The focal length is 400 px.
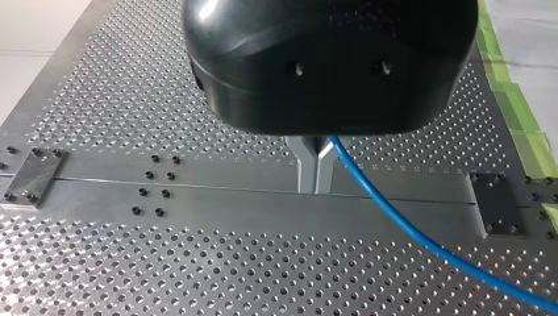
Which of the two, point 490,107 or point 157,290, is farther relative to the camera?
point 490,107

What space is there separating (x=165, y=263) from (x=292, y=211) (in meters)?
0.170

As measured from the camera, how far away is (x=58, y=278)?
0.463 metres

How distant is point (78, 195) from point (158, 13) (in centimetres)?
46.4

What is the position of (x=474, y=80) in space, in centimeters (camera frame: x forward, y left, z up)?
(70.3, -33.4, 15.7)

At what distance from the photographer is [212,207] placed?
52.7 centimetres

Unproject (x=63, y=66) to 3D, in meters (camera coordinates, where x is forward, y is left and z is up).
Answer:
(0.714, 0.391, 0.185)

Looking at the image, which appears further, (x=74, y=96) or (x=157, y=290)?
(x=74, y=96)

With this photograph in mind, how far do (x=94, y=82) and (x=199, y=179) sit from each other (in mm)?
295

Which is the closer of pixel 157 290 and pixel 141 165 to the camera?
pixel 157 290

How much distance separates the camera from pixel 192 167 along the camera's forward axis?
0.569m

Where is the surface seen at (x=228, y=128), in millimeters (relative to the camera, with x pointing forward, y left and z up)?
(625, 87, 66)

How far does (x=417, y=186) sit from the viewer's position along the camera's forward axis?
1.818 ft

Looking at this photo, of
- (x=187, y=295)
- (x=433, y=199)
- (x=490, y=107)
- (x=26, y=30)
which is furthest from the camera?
(x=26, y=30)

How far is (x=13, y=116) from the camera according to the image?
0.631 m

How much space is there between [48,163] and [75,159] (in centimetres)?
3.5

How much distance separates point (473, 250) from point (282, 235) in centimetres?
23.4

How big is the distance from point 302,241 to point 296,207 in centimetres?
5.2

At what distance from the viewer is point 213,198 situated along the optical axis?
1.759 ft

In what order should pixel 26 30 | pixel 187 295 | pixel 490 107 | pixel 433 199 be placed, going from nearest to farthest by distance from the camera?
pixel 187 295, pixel 433 199, pixel 490 107, pixel 26 30

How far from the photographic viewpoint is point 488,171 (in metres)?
0.572

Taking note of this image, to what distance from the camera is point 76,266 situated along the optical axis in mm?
471

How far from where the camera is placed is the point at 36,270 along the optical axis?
467mm
